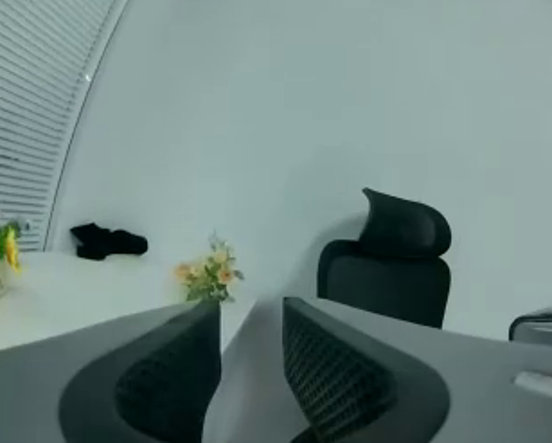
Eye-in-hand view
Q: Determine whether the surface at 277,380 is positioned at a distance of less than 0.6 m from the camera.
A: no
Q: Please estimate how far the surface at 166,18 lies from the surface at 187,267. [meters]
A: ~0.982 m
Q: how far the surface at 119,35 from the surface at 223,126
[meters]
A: Just about 0.492 m.
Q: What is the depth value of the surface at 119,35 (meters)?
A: Maybe 0.678 m.
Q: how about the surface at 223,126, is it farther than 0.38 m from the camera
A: yes
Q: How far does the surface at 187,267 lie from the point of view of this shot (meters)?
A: About 0.716 m.
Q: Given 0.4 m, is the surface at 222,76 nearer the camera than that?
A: no
